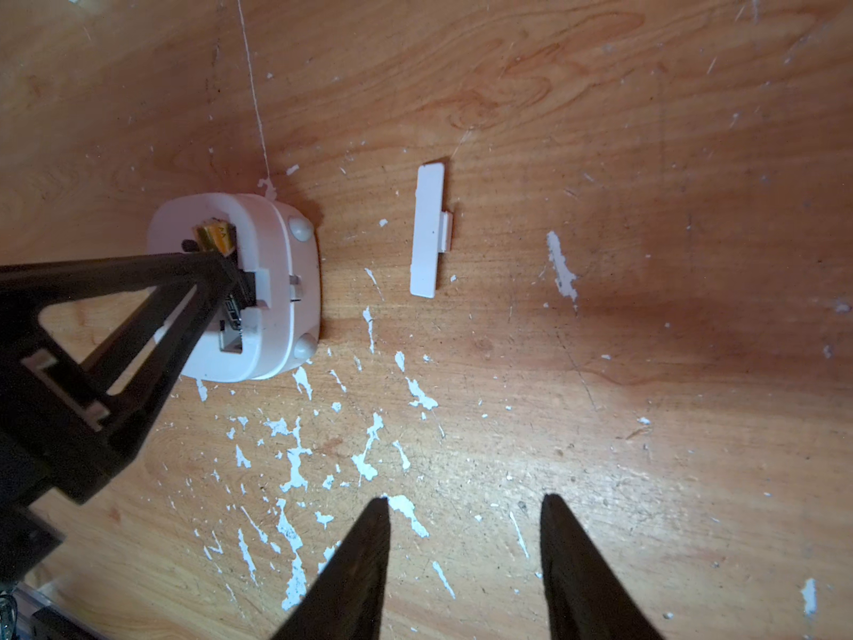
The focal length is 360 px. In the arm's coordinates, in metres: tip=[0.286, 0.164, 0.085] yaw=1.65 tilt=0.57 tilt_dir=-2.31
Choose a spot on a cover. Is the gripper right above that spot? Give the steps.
Cover: at (429, 231)
Spot straight below the gripper: (535, 423)
Error right in the picture ≈ -0.052 m
Error up in the picture ≈ 0.082 m
Picture right, in the arm's axes = (cos(yaw), sin(yaw)) = (cos(1.65), sin(1.65)) = (-0.079, 0.997)
Picture up, in the arm's axes = (-sin(yaw), cos(yaw)) = (-0.997, -0.079)
Move = error right × picture right + error up × picture up = -0.052 × (-0.079, 0.997) + 0.082 × (-0.997, -0.079) = (-0.078, -0.058) m
Target = tip + move = (0.286, 0.164) + (-0.078, -0.058) = (0.208, 0.106) m
Distance to move = √((-0.078)² + (-0.058)²) = 0.097 m
Lined up (within 0.02 m)? 0.097 ≥ 0.02, so no
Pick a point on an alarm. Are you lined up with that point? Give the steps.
Alarm: at (276, 311)
Spot straight below the gripper: (535, 423)
Error right in the picture ≈ -0.123 m
Error up in the picture ≈ 0.045 m
Picture right, in the arm's axes = (cos(yaw), sin(yaw)) = (cos(1.65), sin(1.65)) = (-0.079, 0.997)
Picture up, in the arm's axes = (-sin(yaw), cos(yaw)) = (-0.997, -0.079)
Move = error right × picture right + error up × picture up = -0.123 × (-0.079, 0.997) + 0.045 × (-0.997, -0.079) = (-0.035, -0.126) m
Target = tip + move = (0.286, 0.164) + (-0.035, -0.126) = (0.251, 0.038) m
Distance to move = √((-0.035)² + (-0.126)²) = 0.131 m
Lined up (within 0.02 m)? 0.131 ≥ 0.02, so no
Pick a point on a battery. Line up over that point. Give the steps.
Battery: at (216, 237)
Spot straight below the gripper: (535, 423)
Error right in the picture ≈ -0.144 m
Error up in the picture ≈ 0.079 m
Picture right, in the arm's axes = (cos(yaw), sin(yaw)) = (cos(1.65), sin(1.65)) = (-0.079, 0.997)
Picture up, in the arm's axes = (-sin(yaw), cos(yaw)) = (-0.997, -0.079)
Move = error right × picture right + error up × picture up = -0.144 × (-0.079, 0.997) + 0.079 × (-0.997, -0.079) = (-0.067, -0.150) m
Target = tip + move = (0.286, 0.164) + (-0.067, -0.150) = (0.219, 0.014) m
Distance to move = √((-0.067)² + (-0.150)²) = 0.164 m
Already lined up (within 0.02 m)? 0.164 ≥ 0.02, so no
